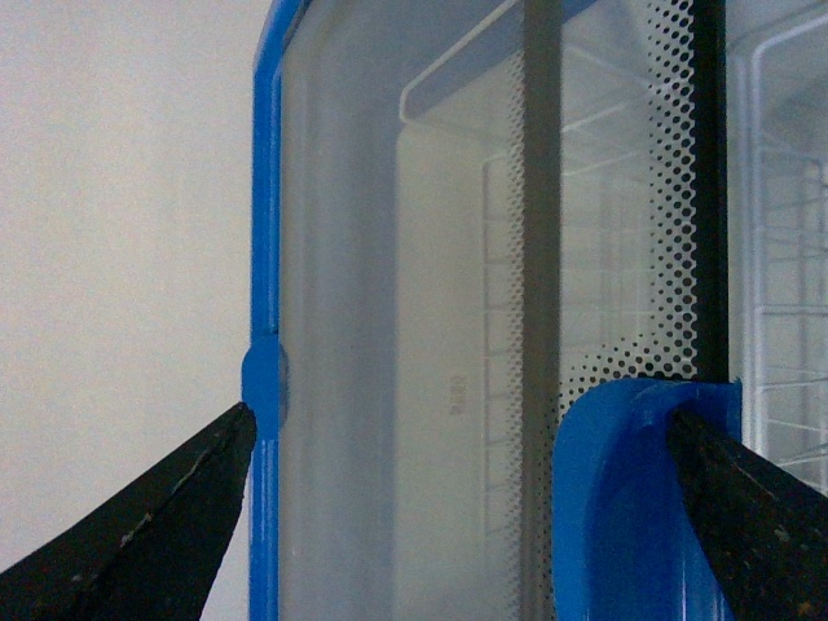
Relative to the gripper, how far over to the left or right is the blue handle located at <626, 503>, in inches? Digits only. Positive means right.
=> +1.2
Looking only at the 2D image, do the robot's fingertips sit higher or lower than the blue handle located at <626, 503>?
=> higher
